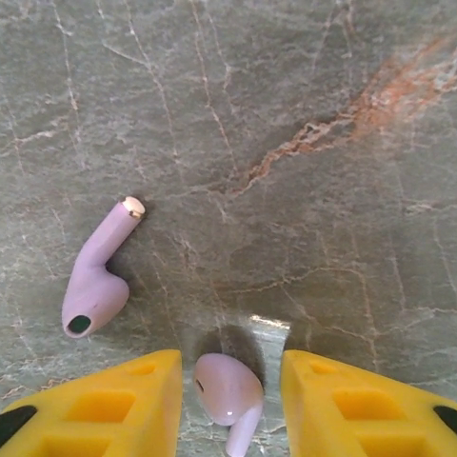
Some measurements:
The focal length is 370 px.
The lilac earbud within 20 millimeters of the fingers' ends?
yes
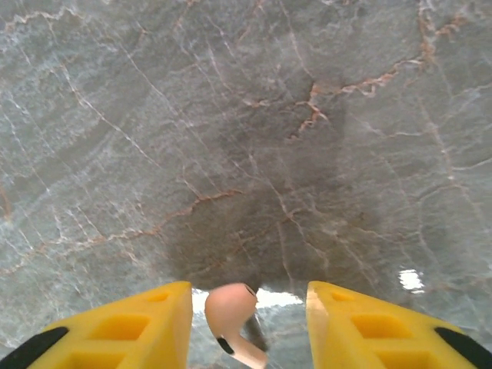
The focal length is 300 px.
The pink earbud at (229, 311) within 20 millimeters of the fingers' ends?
yes
